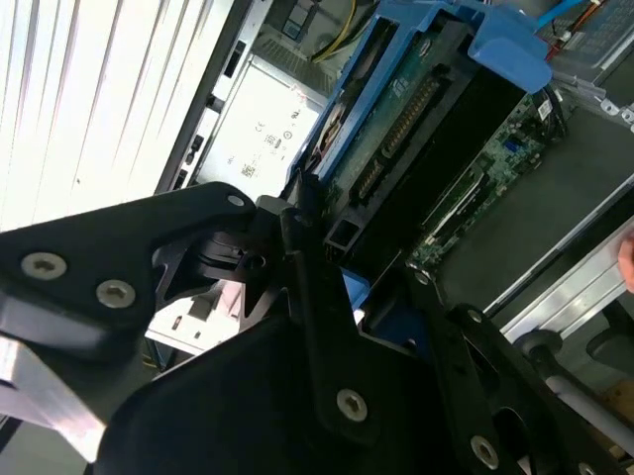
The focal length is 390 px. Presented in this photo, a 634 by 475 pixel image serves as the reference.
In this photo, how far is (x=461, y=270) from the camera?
485 mm

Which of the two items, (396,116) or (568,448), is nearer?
(568,448)

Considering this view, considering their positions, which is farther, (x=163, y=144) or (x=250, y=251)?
(x=163, y=144)

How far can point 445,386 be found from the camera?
0.259ft

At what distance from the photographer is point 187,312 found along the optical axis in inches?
25.13

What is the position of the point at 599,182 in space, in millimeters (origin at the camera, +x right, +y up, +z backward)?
(255, 48, -348)

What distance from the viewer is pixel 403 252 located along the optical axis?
0.120 metres

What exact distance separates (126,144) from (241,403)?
0.502m

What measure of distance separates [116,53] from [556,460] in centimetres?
51.2

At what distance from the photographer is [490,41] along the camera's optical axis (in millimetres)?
86

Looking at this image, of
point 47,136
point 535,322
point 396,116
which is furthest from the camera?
point 535,322

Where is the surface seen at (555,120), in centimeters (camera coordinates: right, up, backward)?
(23.8, 11.4, -38.5)

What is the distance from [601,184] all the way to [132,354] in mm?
404

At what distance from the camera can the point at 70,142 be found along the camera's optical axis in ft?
1.609

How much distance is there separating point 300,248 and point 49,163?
0.540 metres

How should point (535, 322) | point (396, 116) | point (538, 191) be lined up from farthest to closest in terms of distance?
point (535, 322), point (538, 191), point (396, 116)

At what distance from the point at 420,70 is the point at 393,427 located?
8.6cm

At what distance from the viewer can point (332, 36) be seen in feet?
1.330

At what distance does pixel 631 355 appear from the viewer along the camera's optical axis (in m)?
0.718

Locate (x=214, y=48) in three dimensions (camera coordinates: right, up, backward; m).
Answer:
(-0.070, 0.130, -0.271)

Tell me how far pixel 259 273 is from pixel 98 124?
0.466 meters

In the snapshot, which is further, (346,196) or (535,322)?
(535,322)

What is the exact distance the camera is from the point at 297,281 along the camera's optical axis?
0.088 m
